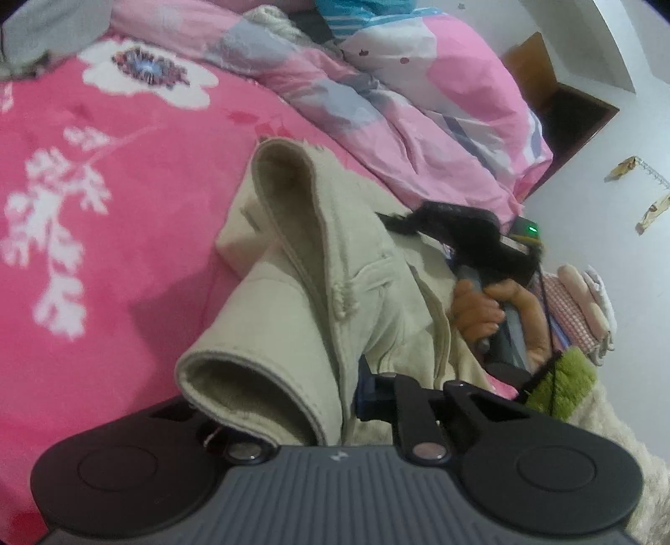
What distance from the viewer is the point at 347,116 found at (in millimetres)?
548

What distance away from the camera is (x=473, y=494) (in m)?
0.04

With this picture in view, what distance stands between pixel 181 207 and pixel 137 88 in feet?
0.69

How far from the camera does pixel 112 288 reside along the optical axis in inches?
4.99

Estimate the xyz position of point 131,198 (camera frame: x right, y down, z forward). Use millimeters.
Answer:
(-133, -58, 166)

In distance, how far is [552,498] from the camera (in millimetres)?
39

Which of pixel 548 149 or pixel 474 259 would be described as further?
pixel 548 149

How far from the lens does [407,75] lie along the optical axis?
60.1cm

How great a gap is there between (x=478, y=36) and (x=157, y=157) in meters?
0.88

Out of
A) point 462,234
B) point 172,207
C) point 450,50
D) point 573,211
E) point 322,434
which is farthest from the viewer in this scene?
point 573,211

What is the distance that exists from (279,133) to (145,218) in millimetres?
310

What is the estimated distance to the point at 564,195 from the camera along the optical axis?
1651mm

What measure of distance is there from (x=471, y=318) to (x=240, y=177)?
0.834ft

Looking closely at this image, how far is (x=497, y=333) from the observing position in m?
0.26

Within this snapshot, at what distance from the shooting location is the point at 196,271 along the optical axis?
0.568ft

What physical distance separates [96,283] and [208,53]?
498 millimetres

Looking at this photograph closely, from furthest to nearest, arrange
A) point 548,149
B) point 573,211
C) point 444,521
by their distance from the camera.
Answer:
point 573,211
point 548,149
point 444,521

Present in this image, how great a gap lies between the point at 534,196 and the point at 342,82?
6.258 feet

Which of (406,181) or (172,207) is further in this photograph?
(406,181)

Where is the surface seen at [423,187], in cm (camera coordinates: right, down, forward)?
(18.0, -20.6, 60.8)

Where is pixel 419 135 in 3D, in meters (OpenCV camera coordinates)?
(0.187, -0.343, 0.633)

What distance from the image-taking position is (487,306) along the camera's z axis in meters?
0.27

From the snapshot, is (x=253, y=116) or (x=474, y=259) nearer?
(x=474, y=259)
